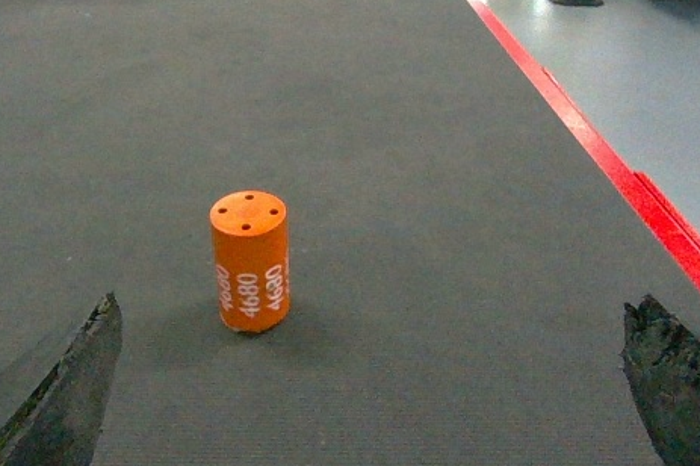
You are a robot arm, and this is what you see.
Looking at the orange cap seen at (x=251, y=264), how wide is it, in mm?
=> ~44 millimetres
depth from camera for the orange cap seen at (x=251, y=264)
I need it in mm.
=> ~347 millimetres
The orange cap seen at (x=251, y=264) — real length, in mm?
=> ~88 millimetres
